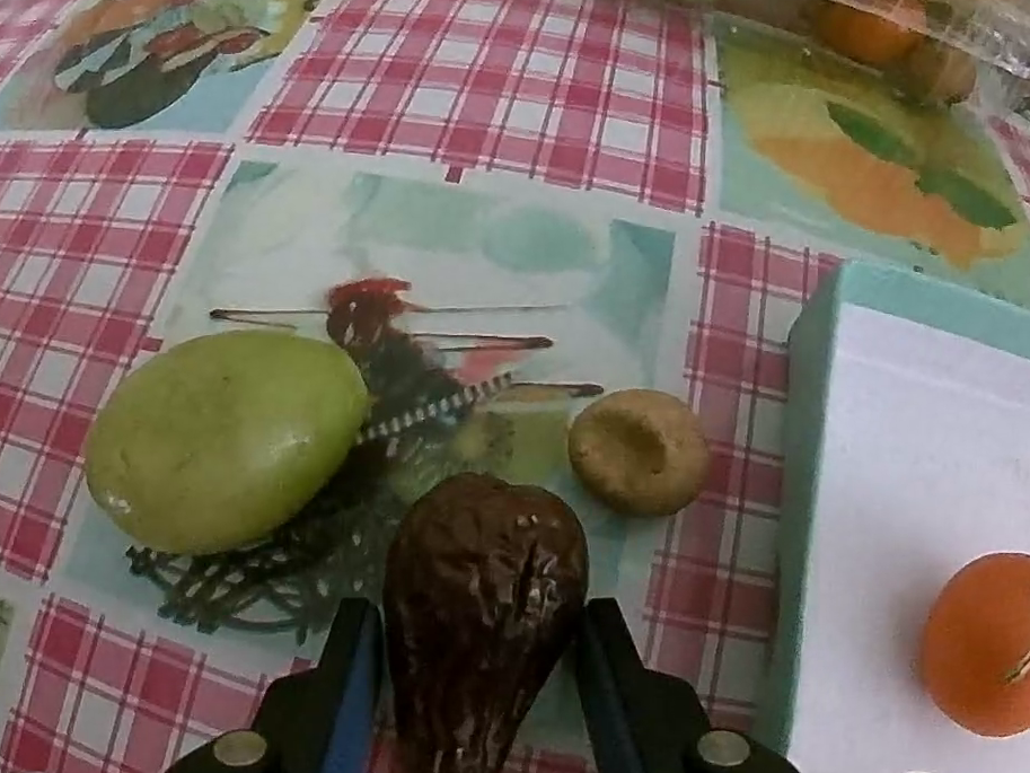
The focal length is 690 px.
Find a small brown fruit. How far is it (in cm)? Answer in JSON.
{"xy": [640, 453], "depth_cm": 11.9}
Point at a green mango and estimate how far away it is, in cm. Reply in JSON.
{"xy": [228, 441], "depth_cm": 10.9}
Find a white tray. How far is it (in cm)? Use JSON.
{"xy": [927, 391], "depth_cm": 13.7}
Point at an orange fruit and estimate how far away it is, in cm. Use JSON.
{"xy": [1003, 644], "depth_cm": 9.1}
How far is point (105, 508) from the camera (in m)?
0.109
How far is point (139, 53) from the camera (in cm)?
19.1
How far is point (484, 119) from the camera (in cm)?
17.0
